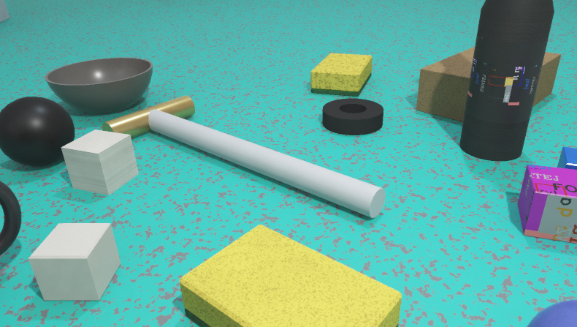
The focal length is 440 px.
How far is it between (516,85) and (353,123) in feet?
0.55

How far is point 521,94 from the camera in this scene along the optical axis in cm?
39.9

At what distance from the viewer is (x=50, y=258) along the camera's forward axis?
26.7cm

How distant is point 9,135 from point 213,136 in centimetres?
18.7

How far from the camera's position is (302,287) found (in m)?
0.24

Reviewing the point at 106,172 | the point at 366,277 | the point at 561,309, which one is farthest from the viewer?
the point at 106,172

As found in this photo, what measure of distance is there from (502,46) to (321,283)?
277 mm

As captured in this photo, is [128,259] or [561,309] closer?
[561,309]

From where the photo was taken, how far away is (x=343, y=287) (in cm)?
24.4

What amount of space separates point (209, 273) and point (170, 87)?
478mm

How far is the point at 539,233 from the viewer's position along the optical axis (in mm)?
321

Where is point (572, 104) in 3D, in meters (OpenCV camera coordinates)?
(0.367, -0.076, 0.562)

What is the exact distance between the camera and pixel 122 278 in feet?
0.98

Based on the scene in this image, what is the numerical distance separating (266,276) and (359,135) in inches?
10.87

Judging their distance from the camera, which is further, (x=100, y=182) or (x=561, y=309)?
(x=100, y=182)

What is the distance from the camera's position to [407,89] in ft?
2.08

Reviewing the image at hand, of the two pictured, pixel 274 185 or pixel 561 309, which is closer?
pixel 561 309

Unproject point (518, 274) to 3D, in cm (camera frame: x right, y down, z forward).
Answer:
(15.2, 7.3, 28.9)

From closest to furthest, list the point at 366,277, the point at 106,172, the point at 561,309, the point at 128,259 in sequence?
the point at 561,309 → the point at 366,277 → the point at 128,259 → the point at 106,172

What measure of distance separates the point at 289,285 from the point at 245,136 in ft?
0.92

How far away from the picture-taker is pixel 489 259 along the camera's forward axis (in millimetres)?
304

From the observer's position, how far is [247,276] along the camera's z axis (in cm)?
25.4

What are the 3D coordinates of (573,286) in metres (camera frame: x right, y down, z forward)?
(0.181, 0.078, 0.278)
